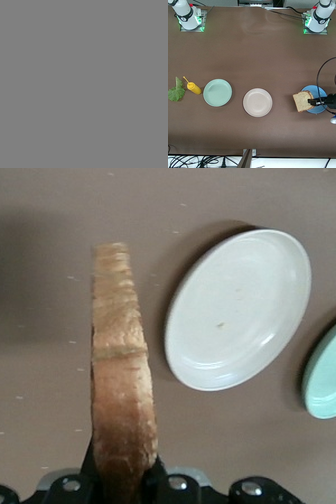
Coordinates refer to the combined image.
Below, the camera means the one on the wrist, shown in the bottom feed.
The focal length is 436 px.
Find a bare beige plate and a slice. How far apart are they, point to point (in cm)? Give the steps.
Bare beige plate: at (238, 307), depth ~ 49.2 cm
Slice: at (122, 371), depth ~ 12.3 cm
Offset in the image plane ~ 10.6 cm
Depth offset = 49.2 - 12.3 = 36.9 cm
Distance = sqrt(offset in the image plane**2 + depth offset**2) = sqrt(10.6**2 + 36.9**2) = 38.4 cm
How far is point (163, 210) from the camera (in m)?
0.393
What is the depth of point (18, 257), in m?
0.344
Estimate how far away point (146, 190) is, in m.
0.376
